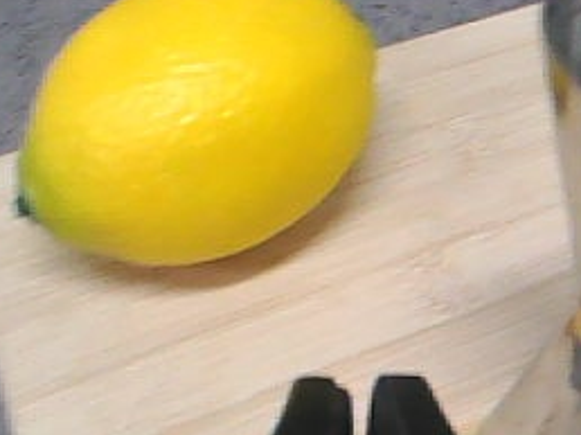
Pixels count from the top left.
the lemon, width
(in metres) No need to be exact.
0.08m

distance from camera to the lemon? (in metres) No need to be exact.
0.23m

